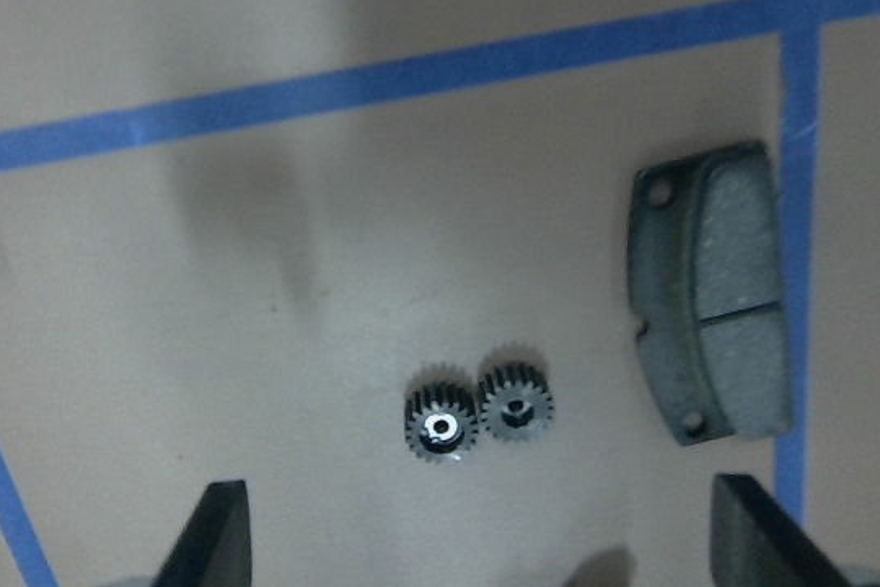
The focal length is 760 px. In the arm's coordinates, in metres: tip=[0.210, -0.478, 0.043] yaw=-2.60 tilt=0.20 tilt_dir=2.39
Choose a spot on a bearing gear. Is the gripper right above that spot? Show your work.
Bearing gear: at (515, 405)
Spot straight below the gripper: (447, 353)
Offset right in the image ≈ 0.020 m
Offset up in the image ≈ -0.015 m
Image right, in the arm's axes = (cos(yaw), sin(yaw)) = (cos(-2.60), sin(-2.60)) = (-0.857, -0.516)
Image up, in the arm's axes = (-sin(yaw), cos(yaw)) = (0.516, -0.857)
Move = offset right × image right + offset up × image up = 0.020 × (-0.857, -0.516) + (-0.015) × (0.516, -0.857) = (-0.025, 0.003) m
Target = tip + move = (0.210, -0.478) + (-0.025, 0.003) = (0.185, -0.475) m
Length of the move = √((-0.025)² + 0.003²) = 0.025 m
Lined up (within 0.02 m)? 0.025 ≥ 0.02, so no
